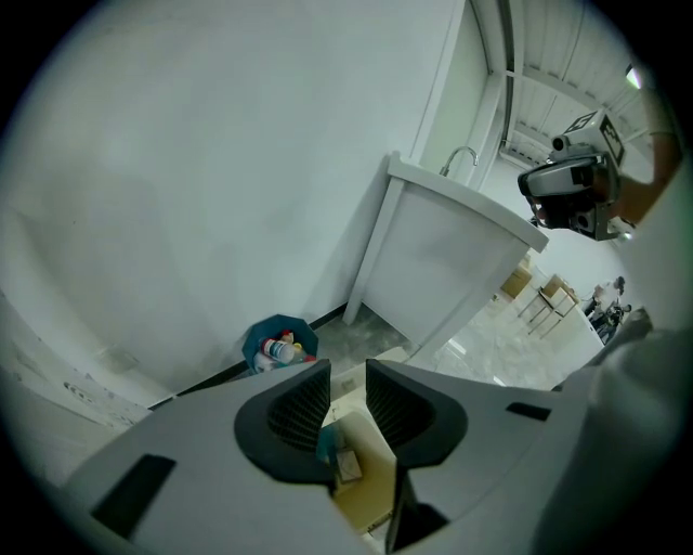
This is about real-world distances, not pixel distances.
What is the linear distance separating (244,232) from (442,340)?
717 mm

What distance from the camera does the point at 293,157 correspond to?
0.915 ft

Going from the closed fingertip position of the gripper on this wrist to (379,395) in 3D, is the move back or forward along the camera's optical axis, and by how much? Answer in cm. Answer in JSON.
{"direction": "back", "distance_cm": 2.2}

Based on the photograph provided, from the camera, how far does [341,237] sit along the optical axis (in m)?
0.55

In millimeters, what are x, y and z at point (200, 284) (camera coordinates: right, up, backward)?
(-313, -12, -283)

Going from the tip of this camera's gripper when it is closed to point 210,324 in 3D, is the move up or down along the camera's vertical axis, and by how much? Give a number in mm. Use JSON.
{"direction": "down", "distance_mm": 67}

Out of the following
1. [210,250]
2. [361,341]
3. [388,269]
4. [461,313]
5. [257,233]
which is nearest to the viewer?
[210,250]

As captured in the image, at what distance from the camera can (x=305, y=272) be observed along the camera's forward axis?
0.52 meters

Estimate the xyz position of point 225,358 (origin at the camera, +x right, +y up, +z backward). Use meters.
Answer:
(-0.414, -0.273, -0.455)

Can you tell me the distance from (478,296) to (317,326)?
0.72m

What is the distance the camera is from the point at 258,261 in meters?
0.37

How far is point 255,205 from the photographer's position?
28.6 centimetres

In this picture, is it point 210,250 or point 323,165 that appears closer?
point 210,250

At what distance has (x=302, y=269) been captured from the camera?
0.50m

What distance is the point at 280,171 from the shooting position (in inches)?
11.03

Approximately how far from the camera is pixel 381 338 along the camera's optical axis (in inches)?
34.85

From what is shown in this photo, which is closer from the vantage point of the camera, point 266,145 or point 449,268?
point 266,145

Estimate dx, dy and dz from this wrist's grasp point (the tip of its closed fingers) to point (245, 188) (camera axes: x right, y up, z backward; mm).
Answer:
(-195, 222, -142)

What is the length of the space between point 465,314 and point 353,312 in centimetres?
53.2

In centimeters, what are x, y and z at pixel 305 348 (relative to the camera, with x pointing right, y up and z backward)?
(-14.5, -25.0, -55.2)

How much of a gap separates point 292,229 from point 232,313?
0.28 metres

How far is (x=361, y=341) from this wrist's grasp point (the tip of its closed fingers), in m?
0.79

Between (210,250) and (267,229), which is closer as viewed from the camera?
(210,250)

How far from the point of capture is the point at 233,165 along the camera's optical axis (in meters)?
0.21

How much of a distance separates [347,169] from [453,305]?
543mm

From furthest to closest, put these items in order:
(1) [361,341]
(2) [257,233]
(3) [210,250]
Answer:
(1) [361,341], (2) [257,233], (3) [210,250]

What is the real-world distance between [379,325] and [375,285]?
34.4cm
